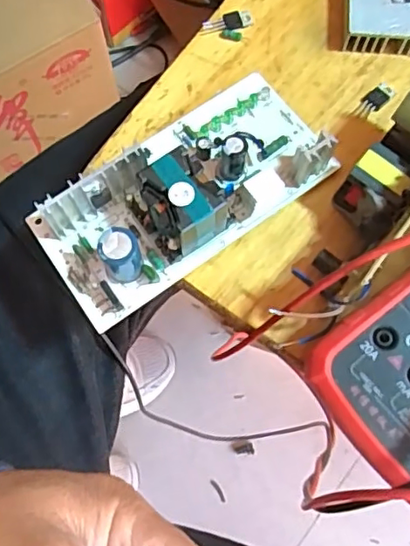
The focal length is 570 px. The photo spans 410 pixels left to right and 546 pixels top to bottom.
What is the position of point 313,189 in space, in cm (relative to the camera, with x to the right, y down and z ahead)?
(5.5, -4.3, 29.6)

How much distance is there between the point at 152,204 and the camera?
0.841 ft

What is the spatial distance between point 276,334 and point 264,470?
1.796 feet

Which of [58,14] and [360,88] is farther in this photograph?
[58,14]

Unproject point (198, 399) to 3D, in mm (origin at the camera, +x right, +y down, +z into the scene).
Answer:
(-10, 175, 811)

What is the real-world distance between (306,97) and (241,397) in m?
0.558

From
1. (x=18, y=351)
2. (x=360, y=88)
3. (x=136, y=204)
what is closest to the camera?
(x=136, y=204)

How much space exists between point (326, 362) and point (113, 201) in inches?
5.10

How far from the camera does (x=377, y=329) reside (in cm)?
23.9

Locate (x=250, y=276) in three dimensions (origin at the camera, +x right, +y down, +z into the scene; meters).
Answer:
(0.022, 0.001, 0.284)

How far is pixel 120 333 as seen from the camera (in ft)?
1.267

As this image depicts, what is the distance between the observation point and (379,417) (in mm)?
233

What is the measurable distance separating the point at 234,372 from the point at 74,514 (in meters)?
0.611

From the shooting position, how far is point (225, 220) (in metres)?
0.280

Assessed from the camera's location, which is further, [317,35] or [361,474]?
[361,474]

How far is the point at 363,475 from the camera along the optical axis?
2.593ft

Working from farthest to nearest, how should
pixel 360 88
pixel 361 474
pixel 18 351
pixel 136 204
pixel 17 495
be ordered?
pixel 361 474
pixel 18 351
pixel 360 88
pixel 136 204
pixel 17 495

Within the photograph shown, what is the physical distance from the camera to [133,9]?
3.033 feet

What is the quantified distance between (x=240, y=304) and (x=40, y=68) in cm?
49.9

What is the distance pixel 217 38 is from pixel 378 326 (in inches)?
7.39

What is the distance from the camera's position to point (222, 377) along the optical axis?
31.98 inches

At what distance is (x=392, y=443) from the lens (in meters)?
0.231

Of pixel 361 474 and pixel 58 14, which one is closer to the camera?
pixel 58 14
